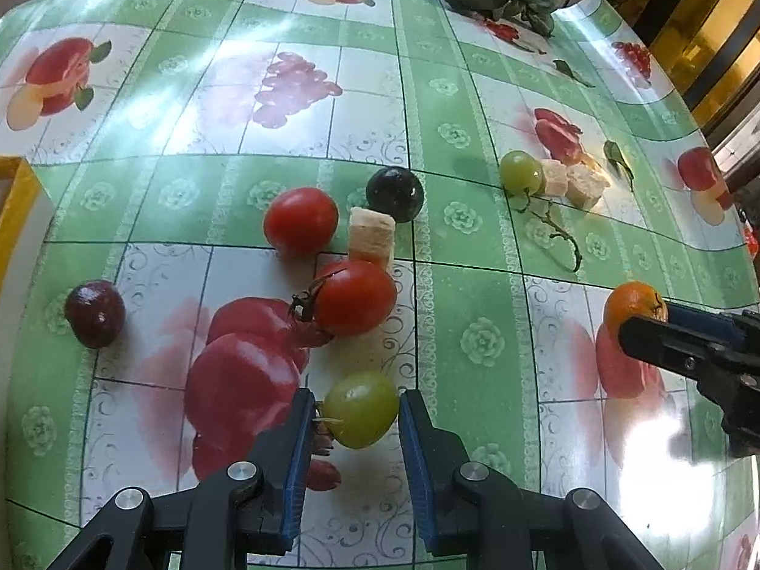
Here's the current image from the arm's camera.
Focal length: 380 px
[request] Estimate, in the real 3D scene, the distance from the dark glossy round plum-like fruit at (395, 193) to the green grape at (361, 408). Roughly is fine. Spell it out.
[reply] ten centimetres
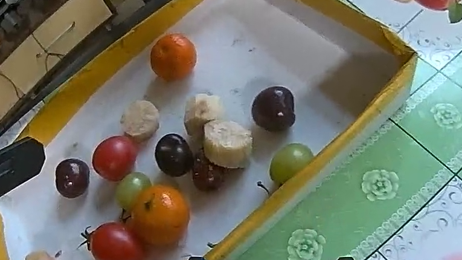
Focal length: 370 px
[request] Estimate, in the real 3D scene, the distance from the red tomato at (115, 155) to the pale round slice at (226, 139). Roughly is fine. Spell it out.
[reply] eight centimetres
